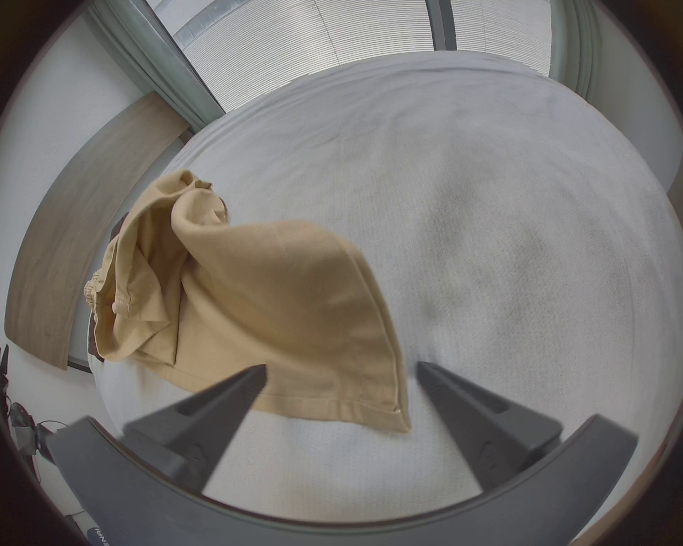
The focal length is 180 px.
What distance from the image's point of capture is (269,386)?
9.6 centimetres

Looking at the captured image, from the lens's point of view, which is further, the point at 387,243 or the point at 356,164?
the point at 356,164

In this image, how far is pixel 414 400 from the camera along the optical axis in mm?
73

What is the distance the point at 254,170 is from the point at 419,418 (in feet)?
0.977

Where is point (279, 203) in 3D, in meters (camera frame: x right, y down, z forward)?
(-0.058, -0.066, 0.163)

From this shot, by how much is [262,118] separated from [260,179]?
317mm

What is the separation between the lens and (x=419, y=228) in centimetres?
10.7

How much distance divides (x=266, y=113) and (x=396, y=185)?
1.535 feet

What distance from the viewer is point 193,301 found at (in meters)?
0.139

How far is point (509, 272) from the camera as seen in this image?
80 millimetres

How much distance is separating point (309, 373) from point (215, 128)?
3.401 feet

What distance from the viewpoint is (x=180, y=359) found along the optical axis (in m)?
0.127

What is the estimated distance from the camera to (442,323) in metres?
0.083

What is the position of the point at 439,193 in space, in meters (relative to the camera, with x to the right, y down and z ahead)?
(0.068, -0.055, 0.112)

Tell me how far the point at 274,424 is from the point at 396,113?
32.1cm

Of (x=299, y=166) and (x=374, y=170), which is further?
(x=299, y=166)

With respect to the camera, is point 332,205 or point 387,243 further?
point 332,205

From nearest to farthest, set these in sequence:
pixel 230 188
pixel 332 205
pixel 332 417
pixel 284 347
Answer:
pixel 332 417
pixel 284 347
pixel 332 205
pixel 230 188

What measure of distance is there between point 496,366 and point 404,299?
0.190 feet

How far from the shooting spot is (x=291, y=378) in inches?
3.70

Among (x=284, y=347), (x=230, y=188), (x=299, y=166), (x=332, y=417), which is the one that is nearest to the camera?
(x=332, y=417)

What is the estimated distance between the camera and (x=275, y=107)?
0.364 m

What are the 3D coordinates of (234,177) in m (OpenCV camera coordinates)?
(-0.157, -0.142, 0.230)
